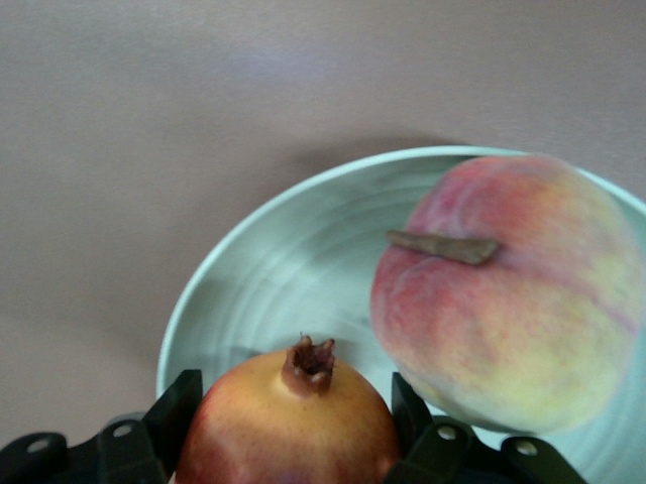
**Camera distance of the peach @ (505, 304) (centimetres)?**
9.6 cm

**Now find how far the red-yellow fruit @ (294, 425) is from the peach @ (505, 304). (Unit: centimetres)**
6.5 cm

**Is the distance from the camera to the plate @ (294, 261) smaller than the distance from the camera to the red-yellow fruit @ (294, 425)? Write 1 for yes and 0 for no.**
0

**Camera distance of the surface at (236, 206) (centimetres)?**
16.0 cm

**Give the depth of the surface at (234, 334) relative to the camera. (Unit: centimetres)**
16.9 cm

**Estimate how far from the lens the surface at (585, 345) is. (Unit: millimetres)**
94 mm

